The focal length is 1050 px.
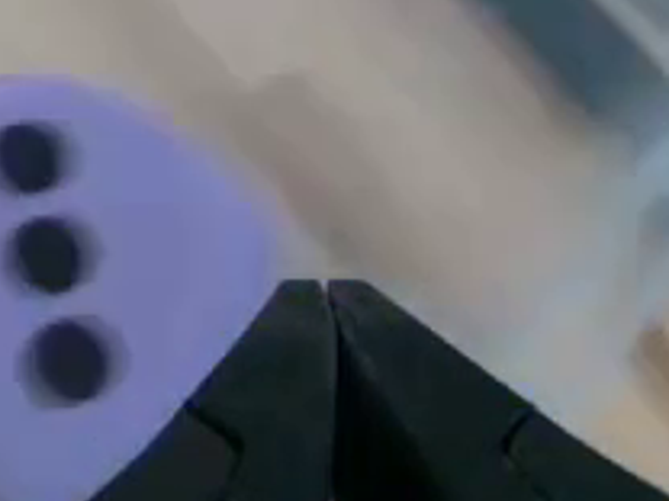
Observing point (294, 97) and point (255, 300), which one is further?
point (294, 97)

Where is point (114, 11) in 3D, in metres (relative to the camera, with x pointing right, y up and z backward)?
(-0.069, 0.075, -0.319)

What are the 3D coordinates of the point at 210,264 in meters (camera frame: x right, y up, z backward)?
(-0.025, -0.003, -0.208)

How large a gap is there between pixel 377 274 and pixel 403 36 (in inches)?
3.28

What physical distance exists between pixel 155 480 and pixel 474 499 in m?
0.019

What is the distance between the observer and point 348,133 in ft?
1.065

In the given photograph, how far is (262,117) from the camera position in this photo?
1.047ft

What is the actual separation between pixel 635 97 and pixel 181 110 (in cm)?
14.9

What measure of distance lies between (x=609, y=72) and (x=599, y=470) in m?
0.302

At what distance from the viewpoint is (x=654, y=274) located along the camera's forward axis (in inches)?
13.13

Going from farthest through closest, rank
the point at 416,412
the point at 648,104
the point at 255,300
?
the point at 648,104
the point at 255,300
the point at 416,412

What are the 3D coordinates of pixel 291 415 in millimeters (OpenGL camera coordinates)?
(-3, -11, -76)

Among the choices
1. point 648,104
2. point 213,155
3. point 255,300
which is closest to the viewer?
point 255,300

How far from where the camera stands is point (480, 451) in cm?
7.2

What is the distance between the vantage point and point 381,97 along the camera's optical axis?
331mm

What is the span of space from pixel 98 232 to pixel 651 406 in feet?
0.601

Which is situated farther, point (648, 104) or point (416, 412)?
point (648, 104)

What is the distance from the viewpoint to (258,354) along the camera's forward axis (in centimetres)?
8.7

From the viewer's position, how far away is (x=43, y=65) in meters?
0.307

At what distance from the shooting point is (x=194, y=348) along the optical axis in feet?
0.667

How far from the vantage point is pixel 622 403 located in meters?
0.316

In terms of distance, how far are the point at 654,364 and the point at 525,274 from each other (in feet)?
0.147
